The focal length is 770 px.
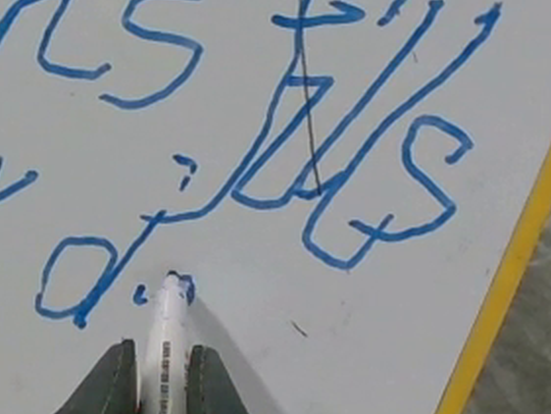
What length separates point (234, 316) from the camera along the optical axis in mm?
182

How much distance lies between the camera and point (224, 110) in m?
0.181

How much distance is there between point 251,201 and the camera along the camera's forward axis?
18.1 cm

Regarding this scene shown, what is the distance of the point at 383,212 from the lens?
0.176m

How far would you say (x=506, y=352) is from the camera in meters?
0.398

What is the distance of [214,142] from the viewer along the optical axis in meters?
0.182

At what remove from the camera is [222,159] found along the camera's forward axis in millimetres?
181

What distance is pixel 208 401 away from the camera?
0.112 m

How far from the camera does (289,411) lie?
18.0cm
